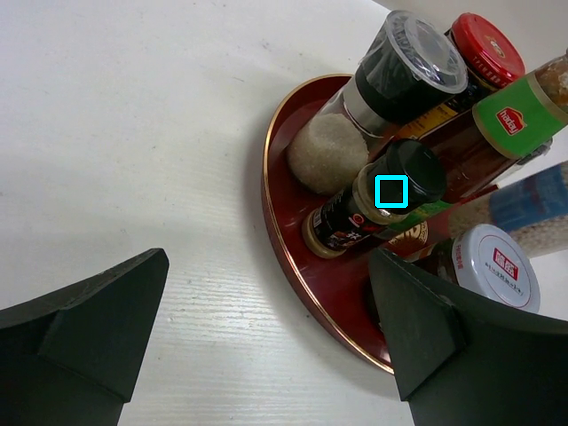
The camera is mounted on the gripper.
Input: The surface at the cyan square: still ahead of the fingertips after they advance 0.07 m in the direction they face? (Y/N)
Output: N
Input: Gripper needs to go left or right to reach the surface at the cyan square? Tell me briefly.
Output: My answer: right.
